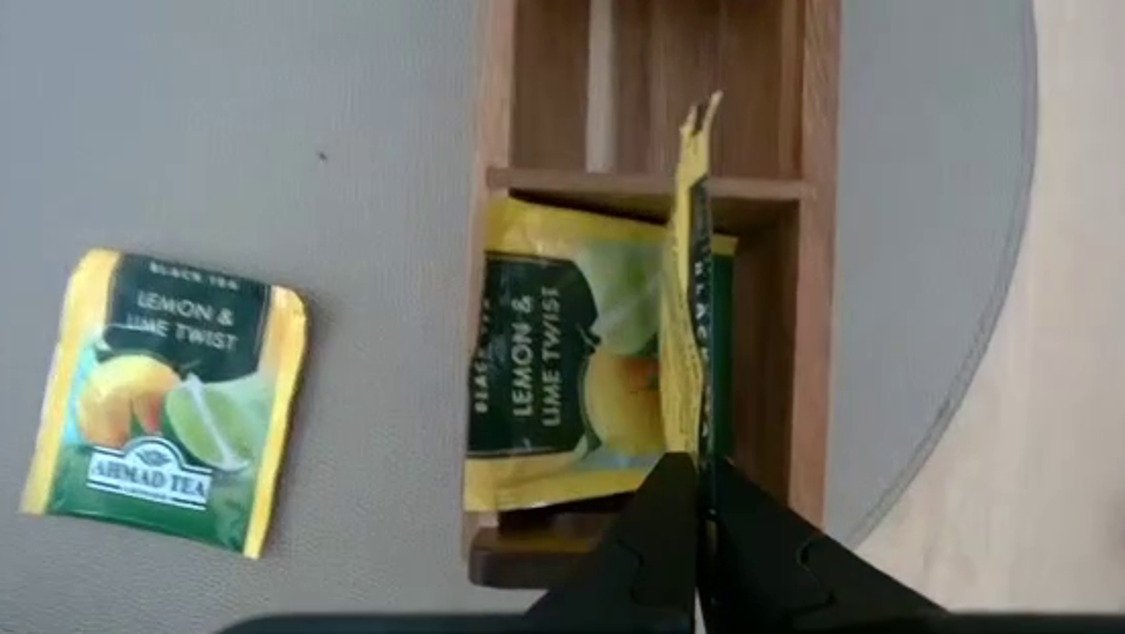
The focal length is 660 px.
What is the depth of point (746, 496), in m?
0.09
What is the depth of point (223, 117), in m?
0.19
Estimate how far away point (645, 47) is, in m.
0.19
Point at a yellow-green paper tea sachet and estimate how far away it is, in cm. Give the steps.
Location: (178, 353)
Edges: (143, 527), (195, 269)
Size in pixels = √((195 − 143)² + (527 − 269)²) = 263 px
Actual size ≈ 7.5 cm
Depth = focal length × actual size ÷ size in pixels = 660 × 7.5 ÷ 263 = 18.8 cm
